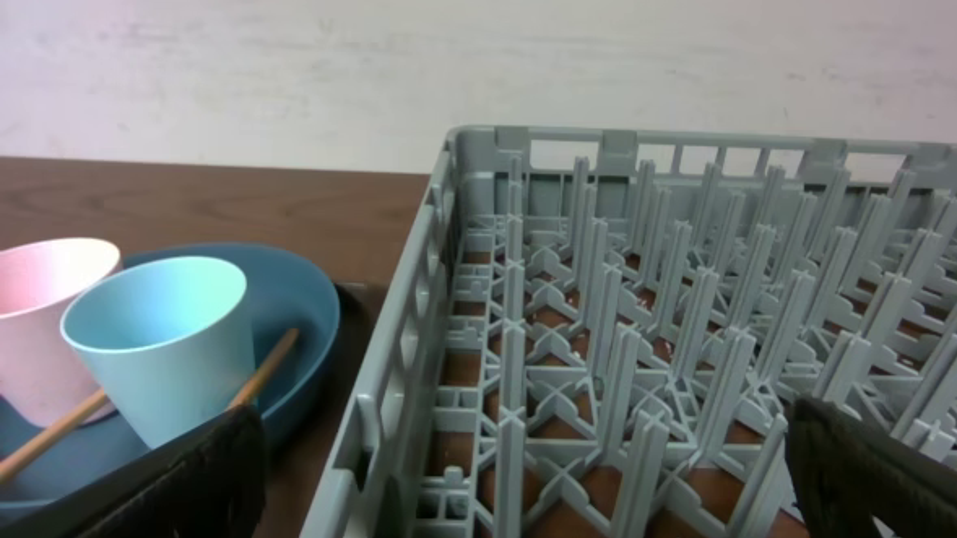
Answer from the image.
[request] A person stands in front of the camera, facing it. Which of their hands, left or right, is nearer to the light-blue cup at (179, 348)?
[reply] right
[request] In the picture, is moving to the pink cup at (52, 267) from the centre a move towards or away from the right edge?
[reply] away from
